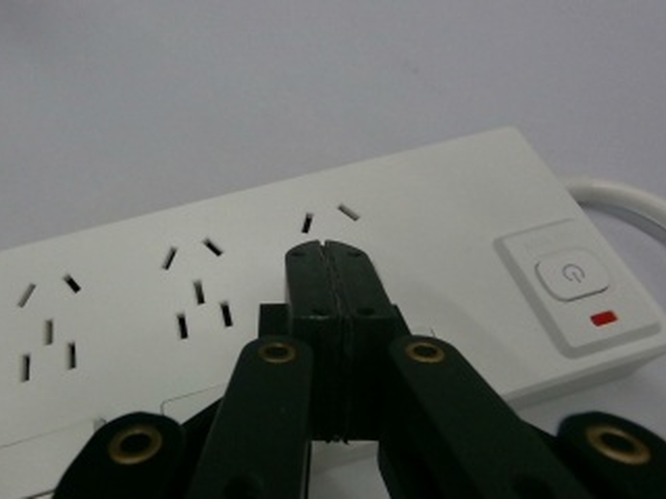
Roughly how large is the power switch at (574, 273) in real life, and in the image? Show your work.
Physical size ≈ 1.7 cm
Opposite edges: (544, 282), (602, 265)
Size in the image = √((602 − 544)² + (282 − 265)²) = 60 px
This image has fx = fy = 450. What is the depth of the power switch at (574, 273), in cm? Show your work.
Distance from the camera = focal length × physical size ÷ size in the image = 450 × 1.7 ÷ 60 = 12.8 cm
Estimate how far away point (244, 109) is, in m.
0.207
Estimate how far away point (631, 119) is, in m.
0.189
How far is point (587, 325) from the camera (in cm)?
11.6
